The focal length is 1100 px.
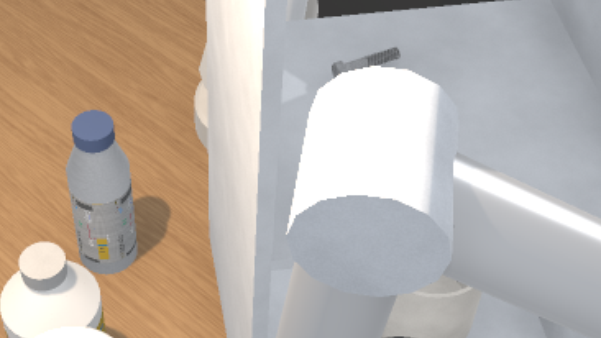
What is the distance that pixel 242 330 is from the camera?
71.8 centimetres

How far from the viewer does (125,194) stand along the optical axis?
816 mm

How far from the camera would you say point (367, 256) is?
1.168 feet

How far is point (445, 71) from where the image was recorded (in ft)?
2.357

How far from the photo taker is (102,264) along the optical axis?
863mm

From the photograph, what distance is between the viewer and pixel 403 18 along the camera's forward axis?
0.750 meters

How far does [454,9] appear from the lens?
76.0cm

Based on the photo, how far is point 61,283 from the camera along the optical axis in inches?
27.77
